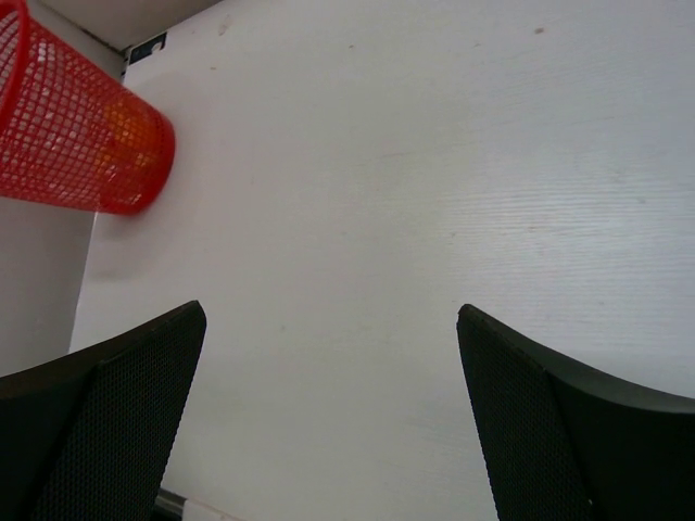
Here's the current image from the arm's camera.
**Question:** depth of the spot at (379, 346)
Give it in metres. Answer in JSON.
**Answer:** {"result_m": 0.393}

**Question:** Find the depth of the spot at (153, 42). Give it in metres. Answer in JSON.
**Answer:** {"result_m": 0.751}

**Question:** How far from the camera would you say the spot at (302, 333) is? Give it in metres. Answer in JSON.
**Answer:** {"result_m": 0.443}

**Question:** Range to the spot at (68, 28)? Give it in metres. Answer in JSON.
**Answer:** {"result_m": 0.786}

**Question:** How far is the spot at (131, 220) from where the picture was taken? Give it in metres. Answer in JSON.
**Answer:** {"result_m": 0.666}

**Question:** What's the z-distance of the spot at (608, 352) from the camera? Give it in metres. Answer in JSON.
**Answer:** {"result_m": 0.297}

